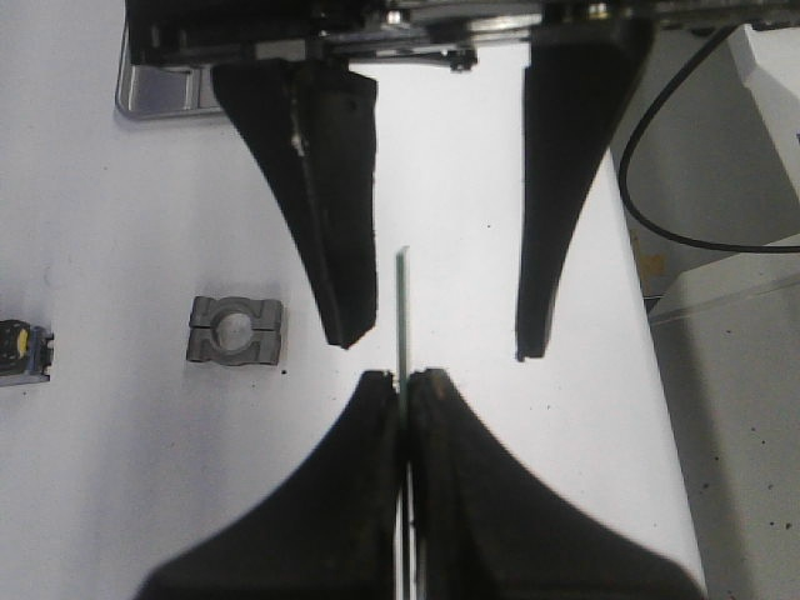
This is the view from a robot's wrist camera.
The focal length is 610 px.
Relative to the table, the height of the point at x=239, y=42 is 25.0 cm.
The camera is 35.0 cm above the table.
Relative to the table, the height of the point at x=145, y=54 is 24.7 cm.
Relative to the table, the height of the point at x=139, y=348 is 0.0 cm.
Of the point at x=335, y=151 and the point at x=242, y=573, the point at x=242, y=573 is higher.
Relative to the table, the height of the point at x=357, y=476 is 26.5 cm.
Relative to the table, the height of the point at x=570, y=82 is 25.2 cm.
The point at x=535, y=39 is 25.7 cm above the table.
